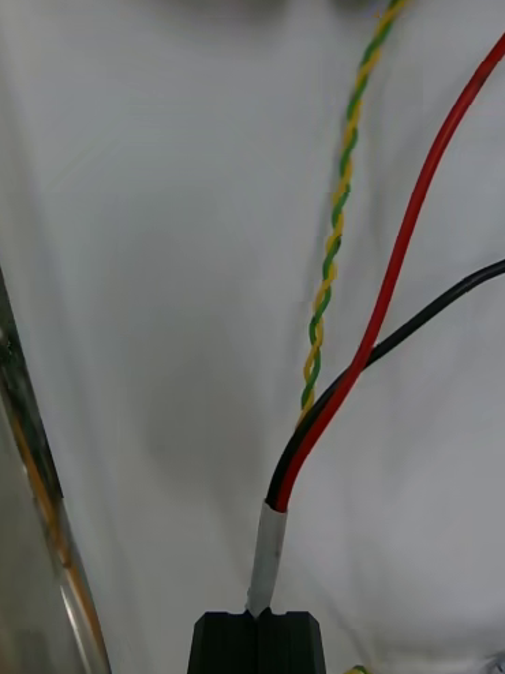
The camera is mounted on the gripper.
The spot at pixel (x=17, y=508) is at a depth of 11 cm.
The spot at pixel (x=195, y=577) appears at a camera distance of 13 cm.
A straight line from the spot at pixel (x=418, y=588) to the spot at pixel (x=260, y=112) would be 11 cm long.
